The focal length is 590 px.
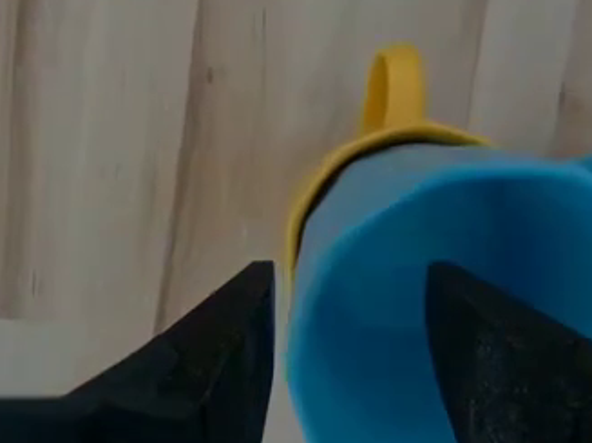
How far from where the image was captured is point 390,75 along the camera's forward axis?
20.5cm

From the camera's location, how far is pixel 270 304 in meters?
0.095

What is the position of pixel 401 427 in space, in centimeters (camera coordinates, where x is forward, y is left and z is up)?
(14.7, -2.6, -5.1)

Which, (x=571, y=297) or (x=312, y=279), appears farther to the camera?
(x=571, y=297)

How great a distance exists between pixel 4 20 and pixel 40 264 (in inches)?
4.42

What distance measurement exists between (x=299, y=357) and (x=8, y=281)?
204 millimetres

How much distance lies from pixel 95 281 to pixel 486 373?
233 mm

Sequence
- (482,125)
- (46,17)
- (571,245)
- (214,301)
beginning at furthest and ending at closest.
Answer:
1. (482,125)
2. (46,17)
3. (571,245)
4. (214,301)

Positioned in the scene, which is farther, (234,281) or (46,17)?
(46,17)

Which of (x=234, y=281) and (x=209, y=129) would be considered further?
(x=209, y=129)

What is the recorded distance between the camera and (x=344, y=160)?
189 mm

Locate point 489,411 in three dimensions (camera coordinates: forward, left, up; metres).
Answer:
(0.080, -0.026, -0.026)

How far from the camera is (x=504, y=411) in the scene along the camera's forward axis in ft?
0.247

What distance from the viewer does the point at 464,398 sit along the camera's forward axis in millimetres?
88

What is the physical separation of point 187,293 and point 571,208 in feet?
0.642

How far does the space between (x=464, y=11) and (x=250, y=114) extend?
117 millimetres

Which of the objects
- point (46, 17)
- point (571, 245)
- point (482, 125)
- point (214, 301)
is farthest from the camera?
point (482, 125)

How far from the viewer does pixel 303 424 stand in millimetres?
122

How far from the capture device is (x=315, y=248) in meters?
0.125

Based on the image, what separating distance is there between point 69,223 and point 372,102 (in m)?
0.150

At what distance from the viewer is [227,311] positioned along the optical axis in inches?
3.30

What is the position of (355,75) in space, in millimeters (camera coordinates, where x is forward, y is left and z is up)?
(281, -29, 71)

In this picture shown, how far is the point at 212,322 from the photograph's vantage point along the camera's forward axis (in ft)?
0.261
